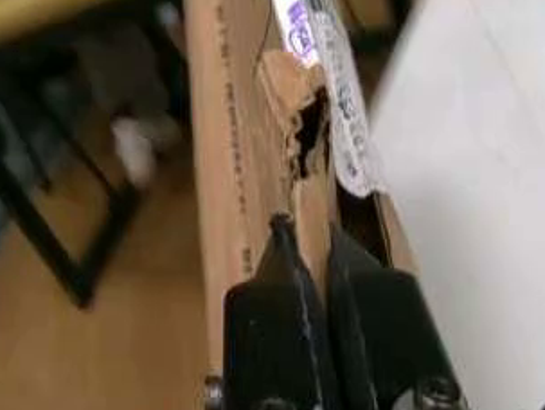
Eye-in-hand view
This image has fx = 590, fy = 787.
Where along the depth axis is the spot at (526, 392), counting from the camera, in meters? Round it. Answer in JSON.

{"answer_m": 0.22}

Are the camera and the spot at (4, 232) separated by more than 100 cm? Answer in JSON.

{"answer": true}

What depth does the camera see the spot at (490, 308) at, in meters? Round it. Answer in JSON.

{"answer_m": 0.25}

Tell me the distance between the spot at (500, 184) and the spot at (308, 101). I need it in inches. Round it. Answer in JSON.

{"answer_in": 7}

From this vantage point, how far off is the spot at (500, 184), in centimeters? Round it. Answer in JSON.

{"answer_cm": 29}

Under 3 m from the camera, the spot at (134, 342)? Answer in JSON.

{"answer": true}

